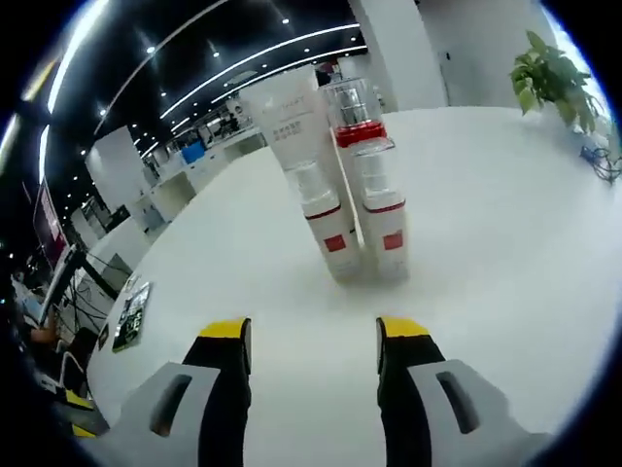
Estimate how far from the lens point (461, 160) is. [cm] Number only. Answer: 29.0
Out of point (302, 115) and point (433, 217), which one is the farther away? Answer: point (433, 217)
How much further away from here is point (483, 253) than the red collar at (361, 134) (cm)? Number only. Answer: 2.4
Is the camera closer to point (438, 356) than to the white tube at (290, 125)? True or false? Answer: True.
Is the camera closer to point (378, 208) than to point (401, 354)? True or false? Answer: False.
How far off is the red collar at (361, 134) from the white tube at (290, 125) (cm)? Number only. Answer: 5.2
